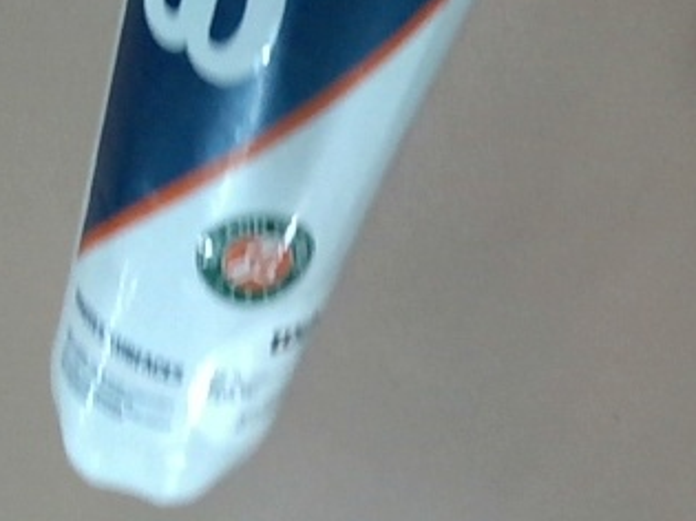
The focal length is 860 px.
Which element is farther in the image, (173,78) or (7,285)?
(7,285)

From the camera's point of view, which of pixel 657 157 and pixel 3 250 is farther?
pixel 3 250

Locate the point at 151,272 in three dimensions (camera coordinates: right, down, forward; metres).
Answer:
(-0.049, 0.003, 0.219)

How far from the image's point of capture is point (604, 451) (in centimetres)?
34.1

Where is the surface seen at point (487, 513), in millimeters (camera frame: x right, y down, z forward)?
(63, 114, 374)

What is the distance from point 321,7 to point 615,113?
0.118m

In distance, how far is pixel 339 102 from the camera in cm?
18.5

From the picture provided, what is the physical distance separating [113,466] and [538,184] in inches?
6.33

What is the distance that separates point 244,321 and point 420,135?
8.4cm

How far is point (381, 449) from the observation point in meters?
0.357

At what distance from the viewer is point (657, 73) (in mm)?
244

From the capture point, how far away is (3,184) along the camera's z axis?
0.982 ft

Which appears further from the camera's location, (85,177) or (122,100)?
(85,177)

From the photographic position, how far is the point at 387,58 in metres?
0.181

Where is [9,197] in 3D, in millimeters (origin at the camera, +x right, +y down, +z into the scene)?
(-114, -21, 302)

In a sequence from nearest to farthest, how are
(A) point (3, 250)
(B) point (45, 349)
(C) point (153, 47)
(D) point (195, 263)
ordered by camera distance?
1. (C) point (153, 47)
2. (D) point (195, 263)
3. (A) point (3, 250)
4. (B) point (45, 349)

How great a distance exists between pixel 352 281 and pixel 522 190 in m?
0.069

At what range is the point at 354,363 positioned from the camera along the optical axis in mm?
329

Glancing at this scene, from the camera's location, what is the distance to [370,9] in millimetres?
172

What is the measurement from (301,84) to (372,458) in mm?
218

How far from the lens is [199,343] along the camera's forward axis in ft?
0.752

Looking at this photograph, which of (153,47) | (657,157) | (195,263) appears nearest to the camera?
(153,47)
